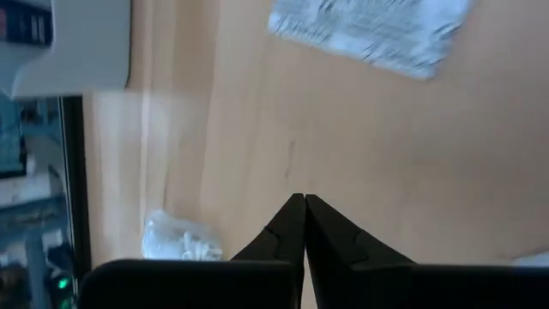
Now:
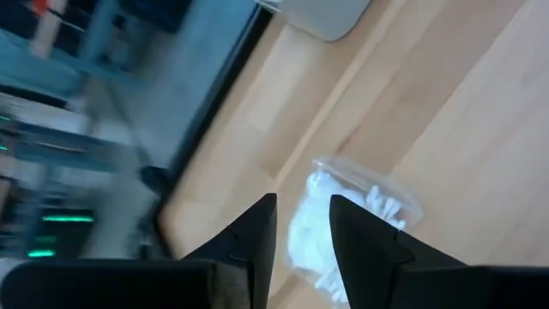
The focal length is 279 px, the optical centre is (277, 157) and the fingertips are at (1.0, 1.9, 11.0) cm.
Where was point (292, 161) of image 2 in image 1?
[142, 220]
